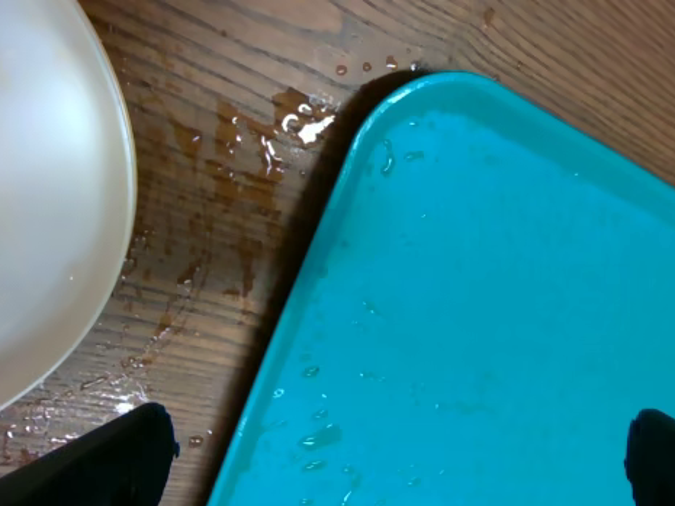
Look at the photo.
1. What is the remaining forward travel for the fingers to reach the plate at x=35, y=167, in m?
That'd be 0.084 m.
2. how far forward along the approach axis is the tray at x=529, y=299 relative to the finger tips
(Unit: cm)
Approx. 15.7 cm.
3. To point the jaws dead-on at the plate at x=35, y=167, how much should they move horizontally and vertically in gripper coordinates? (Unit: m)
Go 0.122 m to the left and 0.032 m up.
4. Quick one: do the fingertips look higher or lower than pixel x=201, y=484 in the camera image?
In the camera image, the fingertips appear higher than pixel x=201, y=484.
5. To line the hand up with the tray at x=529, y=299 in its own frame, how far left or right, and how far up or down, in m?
The sideways and vertical offset from the gripper's axis to the tray at x=529, y=299 is 0.073 m to the right and 0.062 m down.
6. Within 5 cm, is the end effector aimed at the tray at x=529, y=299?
no
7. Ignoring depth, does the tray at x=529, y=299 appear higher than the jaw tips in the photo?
Yes.
